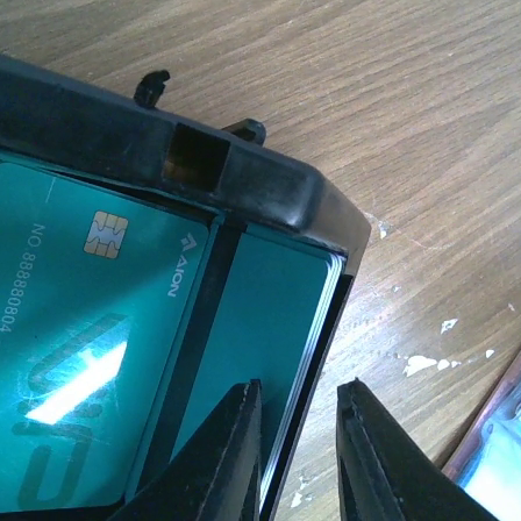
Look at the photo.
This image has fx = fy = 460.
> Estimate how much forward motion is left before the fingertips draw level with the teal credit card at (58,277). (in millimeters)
23
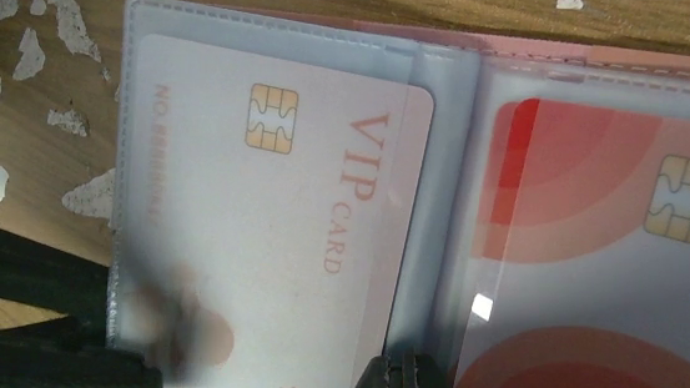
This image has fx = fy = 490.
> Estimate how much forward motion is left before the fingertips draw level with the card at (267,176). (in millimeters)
11
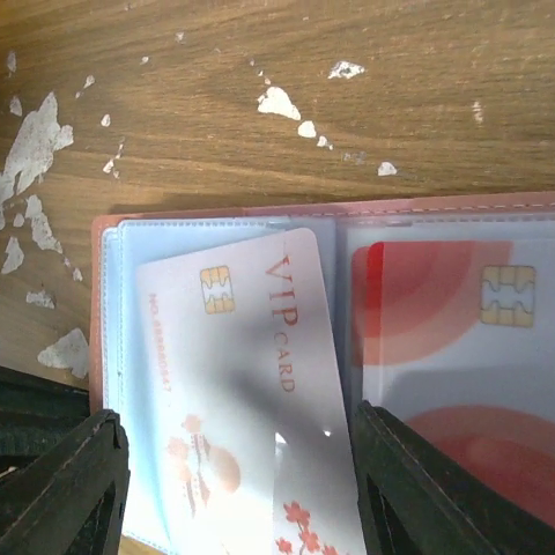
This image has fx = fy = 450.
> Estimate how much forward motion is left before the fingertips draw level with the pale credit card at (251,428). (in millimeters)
11
